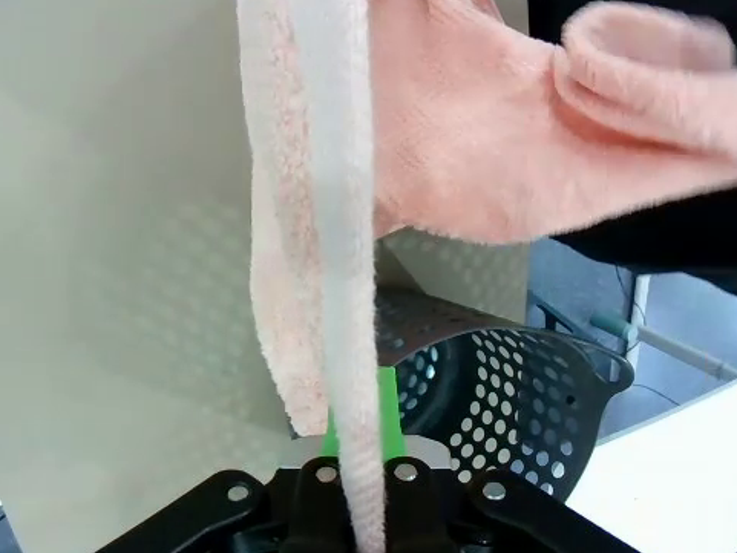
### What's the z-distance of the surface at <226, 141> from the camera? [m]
0.454 meters.

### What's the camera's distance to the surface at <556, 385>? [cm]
44.7 centimeters.

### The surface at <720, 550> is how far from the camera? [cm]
107.2 centimeters.

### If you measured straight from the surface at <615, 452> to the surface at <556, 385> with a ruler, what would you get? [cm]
41.3 centimeters.

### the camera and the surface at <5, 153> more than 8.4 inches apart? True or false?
True.

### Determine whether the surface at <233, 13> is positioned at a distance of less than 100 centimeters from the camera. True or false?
True.

